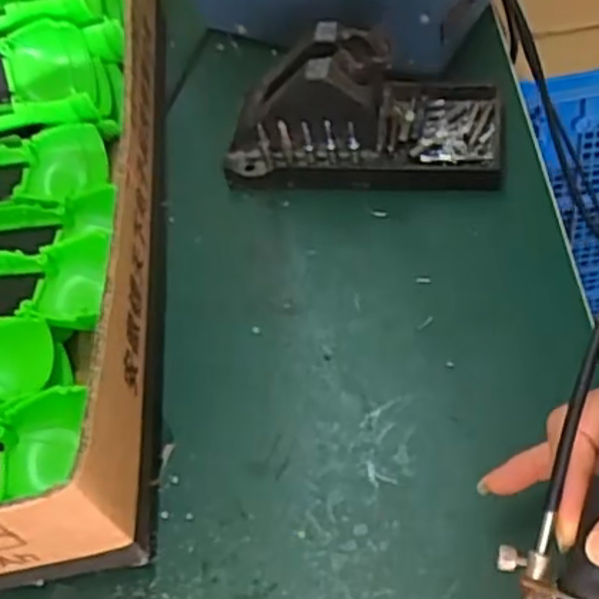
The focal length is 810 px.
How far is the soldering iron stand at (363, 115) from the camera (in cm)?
46.5
